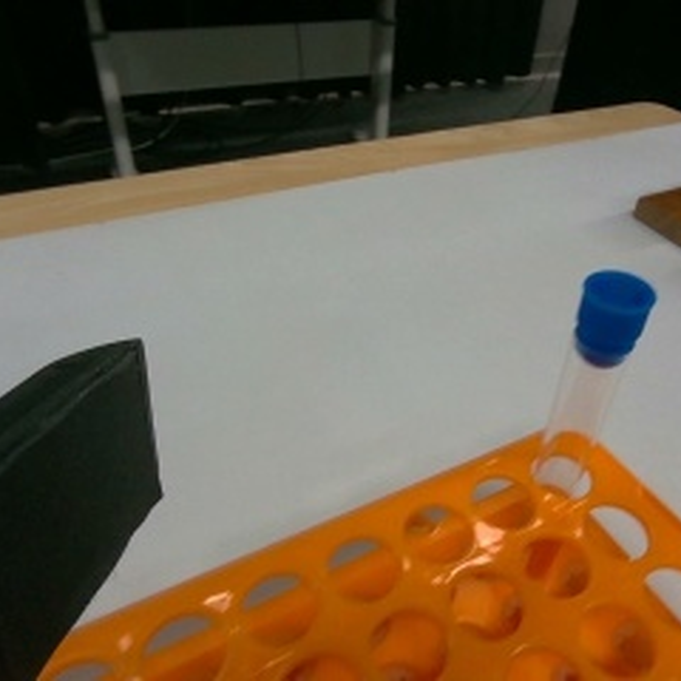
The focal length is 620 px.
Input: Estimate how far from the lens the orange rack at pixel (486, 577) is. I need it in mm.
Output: roughly 159 mm
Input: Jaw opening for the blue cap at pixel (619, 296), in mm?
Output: roughly 14 mm
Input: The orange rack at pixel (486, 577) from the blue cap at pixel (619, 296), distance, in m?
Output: roughly 0.079 m
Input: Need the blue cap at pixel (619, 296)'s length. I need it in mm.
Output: roughly 22 mm
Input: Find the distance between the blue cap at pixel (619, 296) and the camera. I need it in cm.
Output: roughly 14.2 cm
